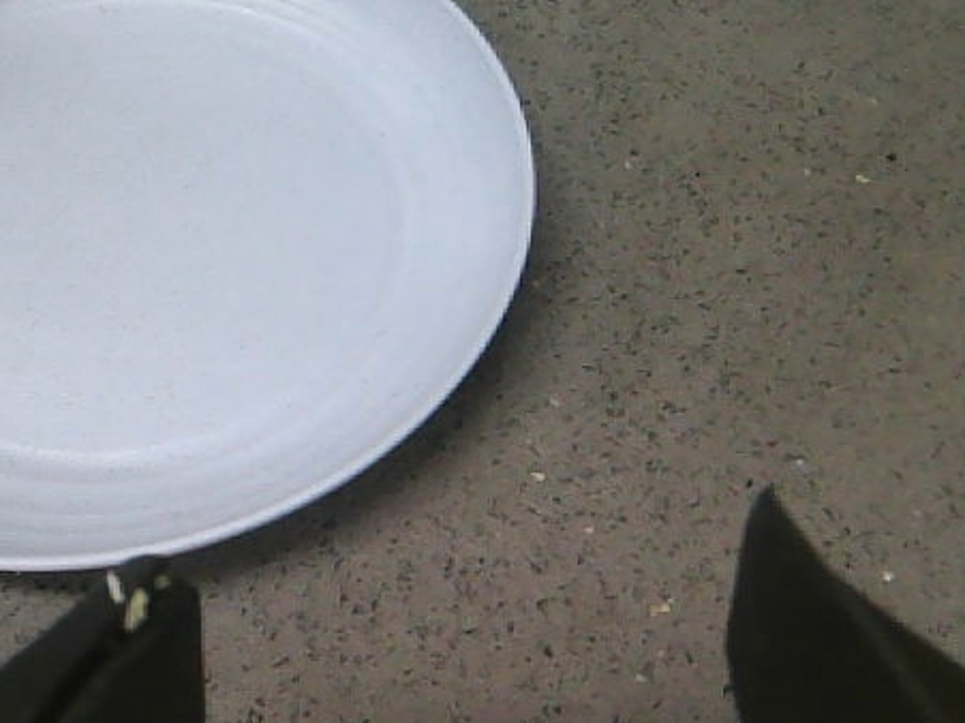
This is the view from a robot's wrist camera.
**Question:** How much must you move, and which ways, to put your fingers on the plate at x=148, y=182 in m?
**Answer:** left 0.091 meters; up 0.003 meters; forward 0.213 meters

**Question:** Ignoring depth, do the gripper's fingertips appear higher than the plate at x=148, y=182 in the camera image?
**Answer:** no

